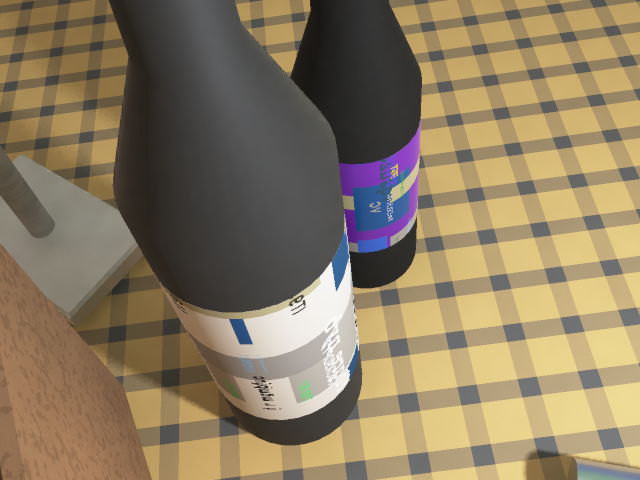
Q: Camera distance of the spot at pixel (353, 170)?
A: 32.6 cm
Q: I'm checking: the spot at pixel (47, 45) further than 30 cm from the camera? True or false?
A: true
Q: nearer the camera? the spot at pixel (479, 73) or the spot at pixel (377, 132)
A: the spot at pixel (377, 132)
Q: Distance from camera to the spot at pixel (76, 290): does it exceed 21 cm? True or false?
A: true
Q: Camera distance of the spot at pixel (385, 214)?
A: 35.9 cm
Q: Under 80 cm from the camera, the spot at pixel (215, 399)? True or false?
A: true
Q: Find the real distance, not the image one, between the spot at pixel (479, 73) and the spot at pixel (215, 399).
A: 29.3 cm
